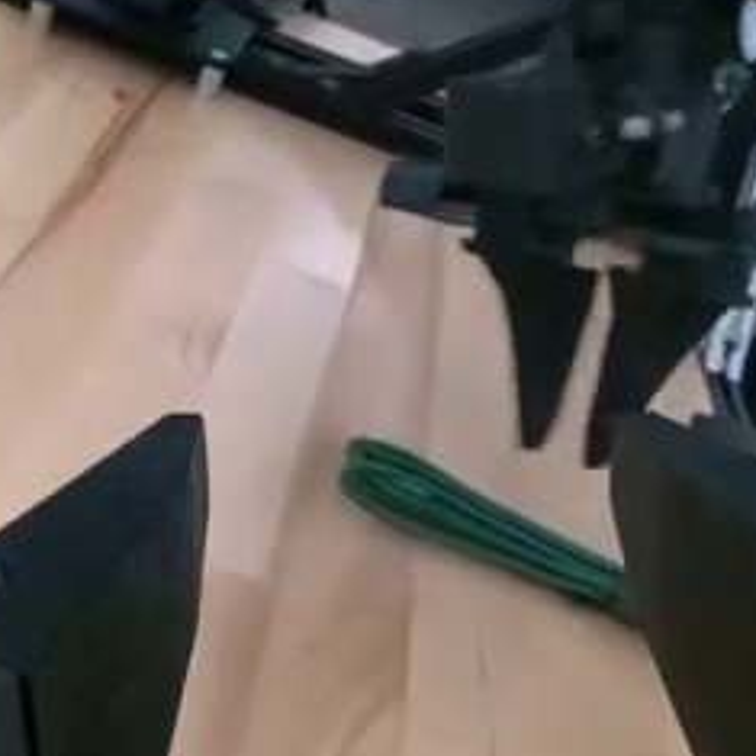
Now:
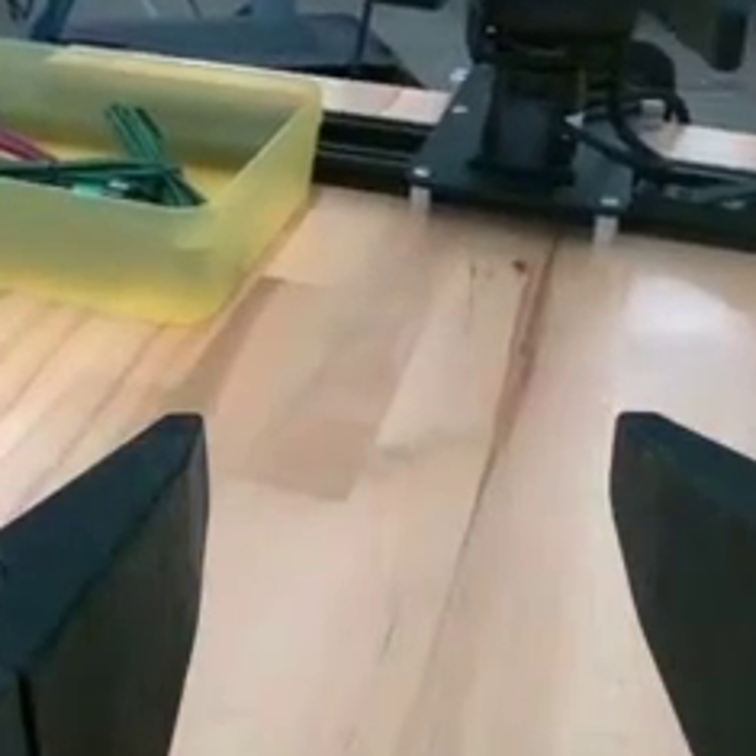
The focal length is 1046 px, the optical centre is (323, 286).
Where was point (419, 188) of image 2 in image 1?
[41, 2]
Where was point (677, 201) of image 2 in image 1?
[281, 70]
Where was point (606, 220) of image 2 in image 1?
[212, 71]
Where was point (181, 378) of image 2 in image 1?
out of view
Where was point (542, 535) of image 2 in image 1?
[57, 314]
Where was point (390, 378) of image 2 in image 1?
out of view
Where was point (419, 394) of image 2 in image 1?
out of view
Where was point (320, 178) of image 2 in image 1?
out of view
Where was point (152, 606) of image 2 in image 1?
on the gripper
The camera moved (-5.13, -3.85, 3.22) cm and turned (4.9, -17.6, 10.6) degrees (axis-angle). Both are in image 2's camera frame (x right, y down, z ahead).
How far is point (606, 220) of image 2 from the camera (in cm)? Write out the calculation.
In image 1: (212, 71)
Lens distortion: small
Corrected for the turn = (212, 71) rotated by (-4.9, 17.6, -10.6) degrees = (505, 155)
Parallax in x = 505 - 606 = -101 px
Pixels from centre = 505 - 323 = 182 px
Depth = (focal length × move right - pixels from centre × move ahead) / parallax = (1046 × (-5.13) - 182 × 3.22) / (-101) = (-5365.98 - 586.04) / (-101) = -5952.02 / (-101) = 58.9 cm
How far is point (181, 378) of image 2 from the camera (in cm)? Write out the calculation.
In image 1: out of view, so can't triangulate
Depth ≈ 46.7 cm
